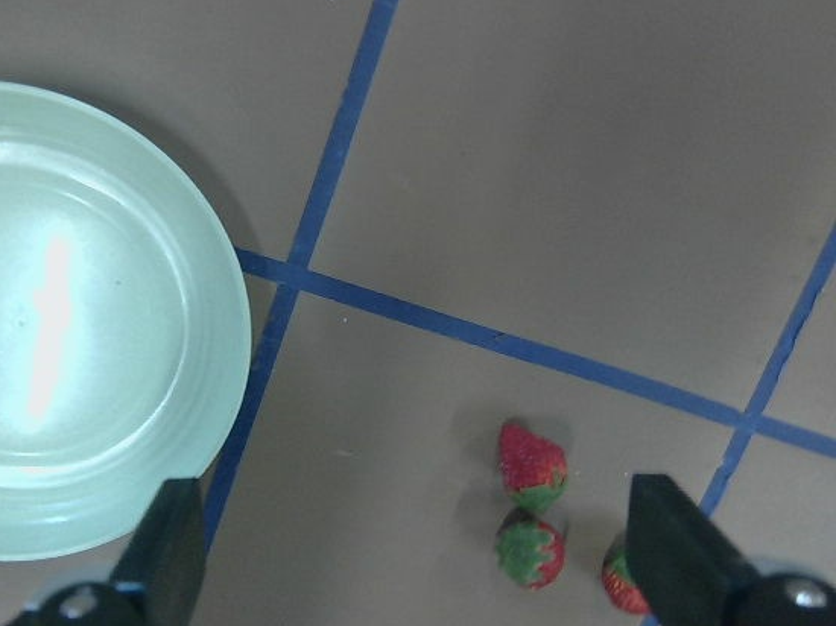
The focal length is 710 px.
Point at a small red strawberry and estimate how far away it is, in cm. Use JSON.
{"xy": [529, 459], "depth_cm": 32.0}
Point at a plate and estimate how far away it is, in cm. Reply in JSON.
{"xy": [57, 333], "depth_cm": 30.3}
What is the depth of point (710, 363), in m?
0.343
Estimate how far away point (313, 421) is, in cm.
33.1
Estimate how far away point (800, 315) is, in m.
0.342
